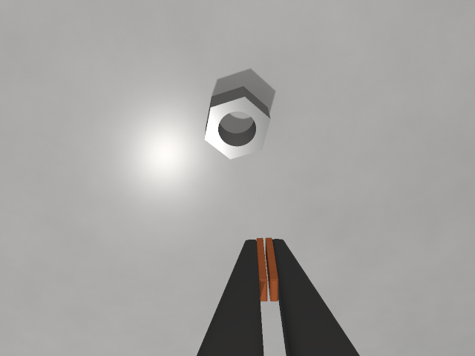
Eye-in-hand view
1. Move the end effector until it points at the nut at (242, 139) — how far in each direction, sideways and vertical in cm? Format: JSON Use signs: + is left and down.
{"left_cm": 0.8, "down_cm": -0.7}
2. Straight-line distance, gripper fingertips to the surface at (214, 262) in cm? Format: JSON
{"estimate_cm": 21.1}
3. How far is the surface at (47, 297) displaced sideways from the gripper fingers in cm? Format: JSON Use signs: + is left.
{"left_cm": 17.9}
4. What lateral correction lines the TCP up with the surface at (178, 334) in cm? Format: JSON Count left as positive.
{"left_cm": 6.8}
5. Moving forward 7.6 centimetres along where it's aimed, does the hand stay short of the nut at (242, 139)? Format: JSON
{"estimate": true}
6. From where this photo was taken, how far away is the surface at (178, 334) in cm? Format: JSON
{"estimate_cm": 39.5}
